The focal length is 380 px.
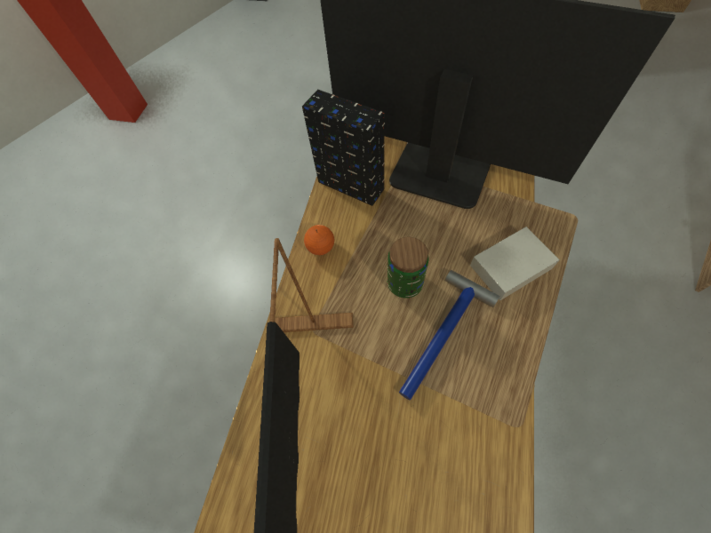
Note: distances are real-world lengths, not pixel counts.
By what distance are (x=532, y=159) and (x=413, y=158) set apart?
28.6cm

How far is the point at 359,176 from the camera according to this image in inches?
33.56

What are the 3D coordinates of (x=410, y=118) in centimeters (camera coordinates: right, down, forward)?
(12.1, -32.9, 84.7)

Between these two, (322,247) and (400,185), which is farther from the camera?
(400,185)

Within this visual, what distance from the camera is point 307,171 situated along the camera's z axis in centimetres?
199.9

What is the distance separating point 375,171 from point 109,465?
4.676 ft

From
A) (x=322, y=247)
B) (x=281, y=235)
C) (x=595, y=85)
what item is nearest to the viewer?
(x=595, y=85)

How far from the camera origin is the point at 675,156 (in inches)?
74.70

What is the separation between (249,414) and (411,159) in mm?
697

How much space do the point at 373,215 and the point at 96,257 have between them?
62.06 inches

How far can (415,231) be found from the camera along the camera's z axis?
2.886ft

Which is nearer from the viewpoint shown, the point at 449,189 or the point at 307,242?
the point at 307,242

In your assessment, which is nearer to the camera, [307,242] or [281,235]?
[307,242]

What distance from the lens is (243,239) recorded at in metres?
1.82

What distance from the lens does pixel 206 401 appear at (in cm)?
146.9

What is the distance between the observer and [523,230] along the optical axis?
816 mm

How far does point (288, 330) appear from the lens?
30.39 inches

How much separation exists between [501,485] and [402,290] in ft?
1.22

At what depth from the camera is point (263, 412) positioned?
0.40 meters

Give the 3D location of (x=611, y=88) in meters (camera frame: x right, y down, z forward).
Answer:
(0.421, -0.293, 0.627)

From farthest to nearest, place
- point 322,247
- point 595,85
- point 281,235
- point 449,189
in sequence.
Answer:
point 281,235 > point 449,189 > point 322,247 > point 595,85

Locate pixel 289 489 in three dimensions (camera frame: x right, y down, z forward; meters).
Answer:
(-0.077, 0.259, 0.442)

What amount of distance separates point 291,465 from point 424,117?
71.1 cm
